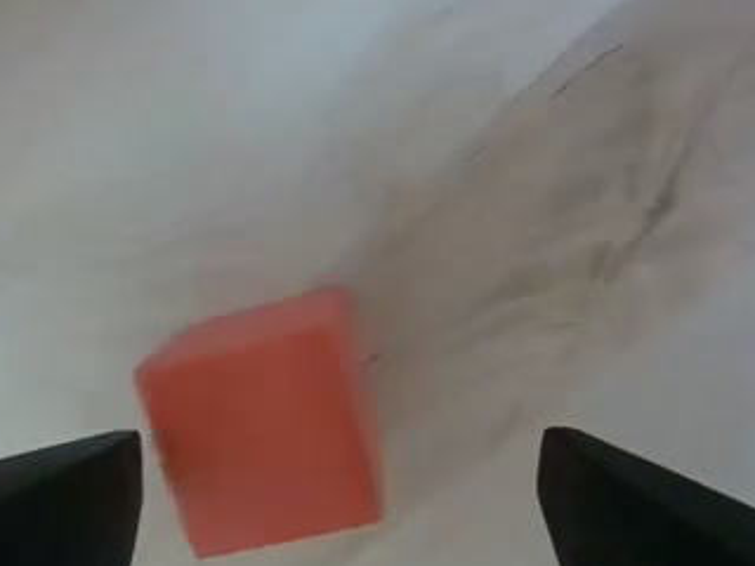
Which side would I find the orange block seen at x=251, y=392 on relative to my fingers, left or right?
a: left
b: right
a
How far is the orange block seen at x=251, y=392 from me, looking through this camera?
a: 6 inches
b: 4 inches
b
